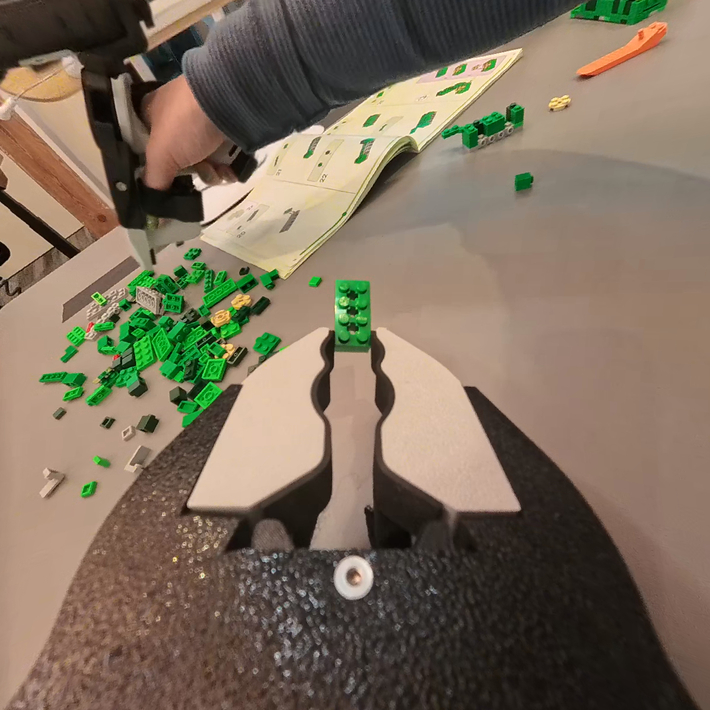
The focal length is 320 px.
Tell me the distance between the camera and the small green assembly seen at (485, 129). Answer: 11.1 in
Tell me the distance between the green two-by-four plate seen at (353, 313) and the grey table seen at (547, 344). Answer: 4.0 in
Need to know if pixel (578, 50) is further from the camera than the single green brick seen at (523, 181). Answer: yes
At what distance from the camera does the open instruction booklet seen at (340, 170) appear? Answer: 12.6 in
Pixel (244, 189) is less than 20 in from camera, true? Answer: yes
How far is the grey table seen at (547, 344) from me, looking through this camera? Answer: 6.5 in
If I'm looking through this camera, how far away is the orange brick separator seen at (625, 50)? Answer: 11.5 in
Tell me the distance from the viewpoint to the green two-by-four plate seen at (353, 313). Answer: 5.7 in
